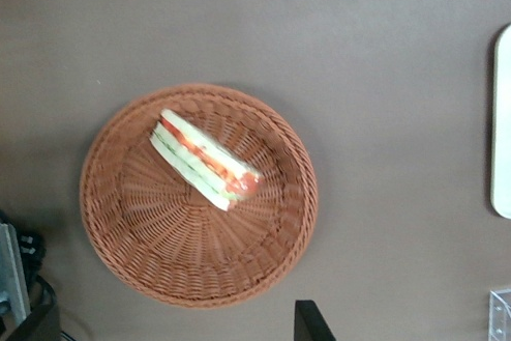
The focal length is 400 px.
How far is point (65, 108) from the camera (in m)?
0.512
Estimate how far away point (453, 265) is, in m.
0.580
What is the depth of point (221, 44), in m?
0.500
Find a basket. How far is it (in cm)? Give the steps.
Location: (183, 252)
Opposite edges: (81, 195), (317, 195)
Size in the image = 317 - 81 = 236 px
Real size: about 28.6 cm
Depth = focal length * real size / size in the image = 400 * 28.6 / 236 = 48.5 cm
